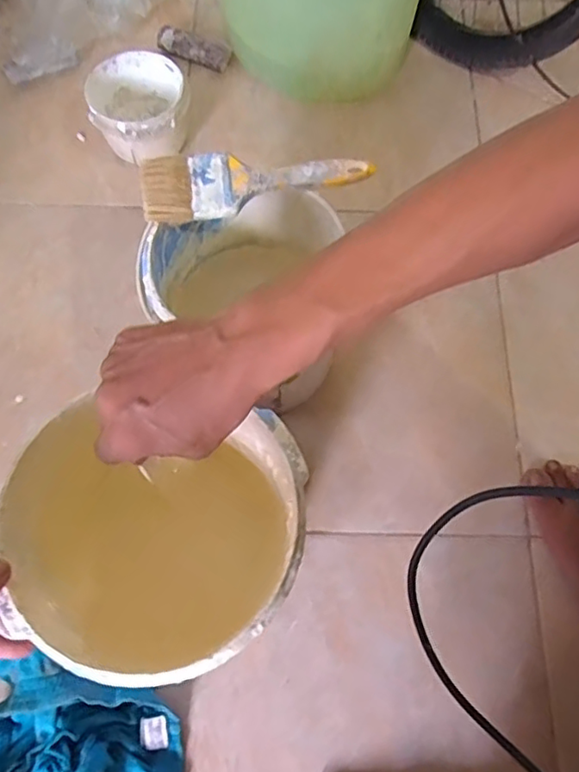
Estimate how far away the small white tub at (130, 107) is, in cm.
72.6
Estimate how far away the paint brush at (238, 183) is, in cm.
50.8
